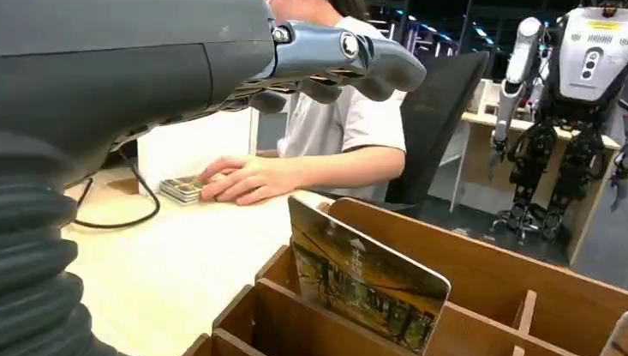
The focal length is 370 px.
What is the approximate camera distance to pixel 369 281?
108mm

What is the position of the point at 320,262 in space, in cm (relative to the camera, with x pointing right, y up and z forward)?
(0.2, -2.8, 12.2)

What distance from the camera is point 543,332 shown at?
0.138 m

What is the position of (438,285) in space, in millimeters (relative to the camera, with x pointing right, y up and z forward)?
(30, -26, 89)

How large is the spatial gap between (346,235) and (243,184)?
391 millimetres

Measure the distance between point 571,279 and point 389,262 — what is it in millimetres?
83

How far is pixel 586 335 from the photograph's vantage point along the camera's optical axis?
0.429 feet

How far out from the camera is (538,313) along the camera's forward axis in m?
0.138

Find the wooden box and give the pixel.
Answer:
(474, 268)

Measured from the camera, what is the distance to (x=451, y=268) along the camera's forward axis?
15.3 centimetres

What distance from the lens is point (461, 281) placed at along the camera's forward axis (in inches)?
5.97

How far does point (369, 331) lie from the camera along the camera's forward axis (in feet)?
0.415

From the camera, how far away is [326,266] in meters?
0.120
